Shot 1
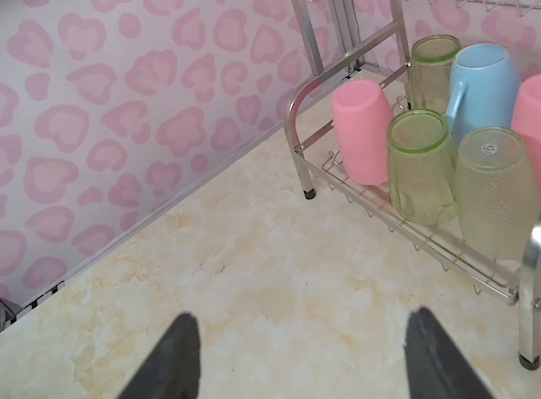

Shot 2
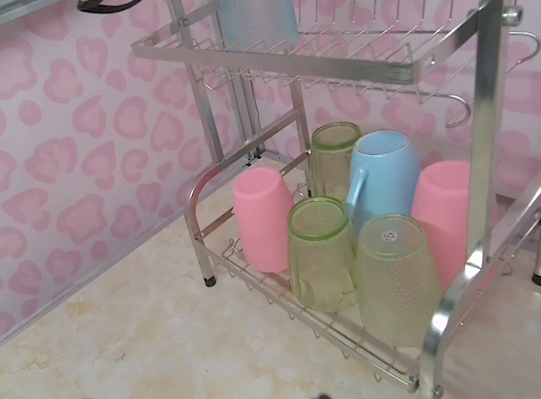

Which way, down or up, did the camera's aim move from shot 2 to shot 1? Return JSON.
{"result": "down"}
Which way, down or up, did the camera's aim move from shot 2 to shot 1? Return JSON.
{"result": "down"}
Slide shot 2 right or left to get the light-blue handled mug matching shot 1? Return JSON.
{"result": "right"}
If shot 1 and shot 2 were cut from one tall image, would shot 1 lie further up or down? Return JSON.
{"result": "down"}
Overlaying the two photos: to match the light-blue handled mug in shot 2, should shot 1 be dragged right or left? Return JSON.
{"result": "left"}
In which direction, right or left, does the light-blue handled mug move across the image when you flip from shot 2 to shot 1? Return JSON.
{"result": "right"}
